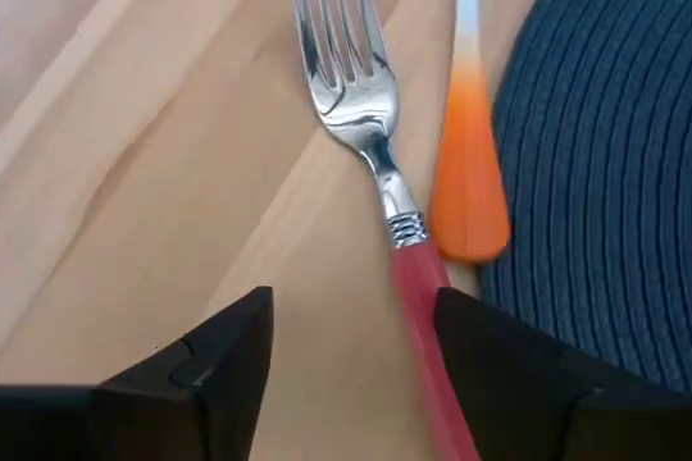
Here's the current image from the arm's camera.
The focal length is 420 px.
Q1. Does the end effector need a leftward or rightward shift to align with the red handle at (419, 269)?
A1. Right

Q2. Along the direction of approach, how far does the fork at (356, 95) lie ahead of the tips? Answer in cm.
A2. 5.0 cm

Q3. How much should the hand move in the plane normal to the approach direction to point right at the fork at (356, 95)? Answer in cm.
A3. 0.7 cm right / 5.2 cm up

Q4. My hand camera: how far up or down to the red handle at (419, 269) from my aim? Answer in cm.
A4. 0.3 cm up

Q5. How far does the red handle at (419, 269) lie from the point of view of this shot? Answer in cm.
A5. 12.4 cm

